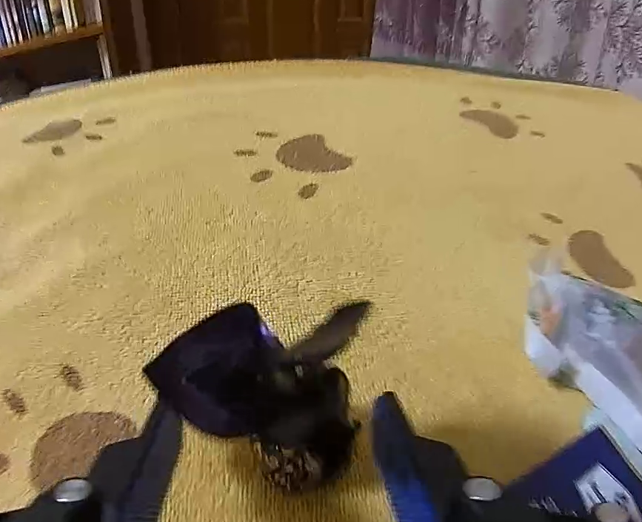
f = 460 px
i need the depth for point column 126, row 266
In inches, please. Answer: ~7.2 in.
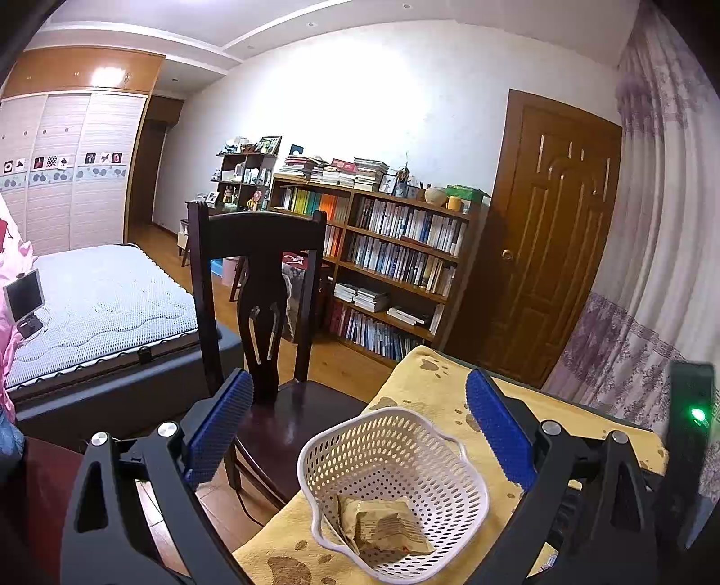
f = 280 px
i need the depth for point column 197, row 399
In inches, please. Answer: ~41.2 in.
